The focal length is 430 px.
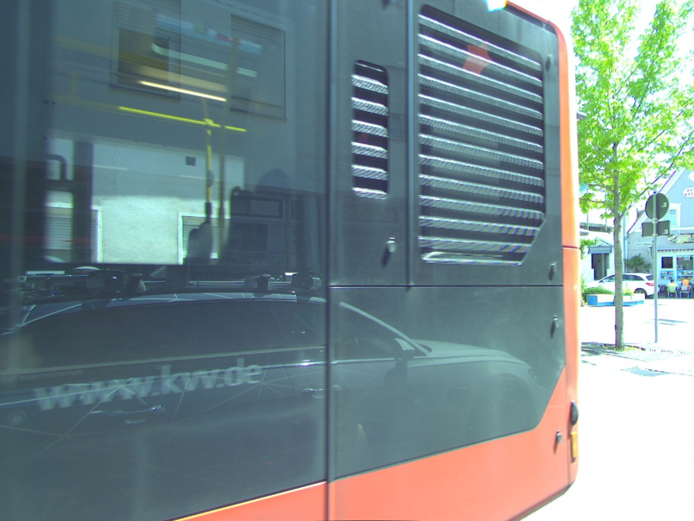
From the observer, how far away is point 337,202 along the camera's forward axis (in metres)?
2.03

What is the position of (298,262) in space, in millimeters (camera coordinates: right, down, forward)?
(-249, 6, 2236)

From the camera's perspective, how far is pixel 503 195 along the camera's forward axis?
213 centimetres

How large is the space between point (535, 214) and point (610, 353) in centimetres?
694

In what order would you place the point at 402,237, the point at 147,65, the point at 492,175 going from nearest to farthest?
the point at 147,65 < the point at 402,237 < the point at 492,175

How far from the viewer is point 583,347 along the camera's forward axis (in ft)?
26.9

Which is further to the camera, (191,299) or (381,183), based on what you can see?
(191,299)

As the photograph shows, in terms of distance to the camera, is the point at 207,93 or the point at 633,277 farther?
the point at 633,277

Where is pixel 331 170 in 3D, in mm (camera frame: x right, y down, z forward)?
(-77, -436, 2174)

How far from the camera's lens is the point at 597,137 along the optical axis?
236cm

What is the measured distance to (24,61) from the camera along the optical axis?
1130mm

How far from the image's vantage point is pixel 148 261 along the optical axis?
54.6 inches

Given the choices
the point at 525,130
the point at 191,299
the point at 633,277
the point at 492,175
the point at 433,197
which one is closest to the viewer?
the point at 433,197

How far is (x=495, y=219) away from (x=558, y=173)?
2.03 feet

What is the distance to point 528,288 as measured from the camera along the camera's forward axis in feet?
6.73

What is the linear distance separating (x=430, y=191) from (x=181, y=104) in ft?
3.42

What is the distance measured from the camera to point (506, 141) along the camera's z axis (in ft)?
6.89

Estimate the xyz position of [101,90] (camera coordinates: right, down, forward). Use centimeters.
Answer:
(-69, -46, 125)

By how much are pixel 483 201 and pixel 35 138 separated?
173cm

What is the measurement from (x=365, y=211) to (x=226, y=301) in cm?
195

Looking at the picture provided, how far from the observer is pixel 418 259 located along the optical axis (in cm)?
175

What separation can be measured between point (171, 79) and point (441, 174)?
1.07m
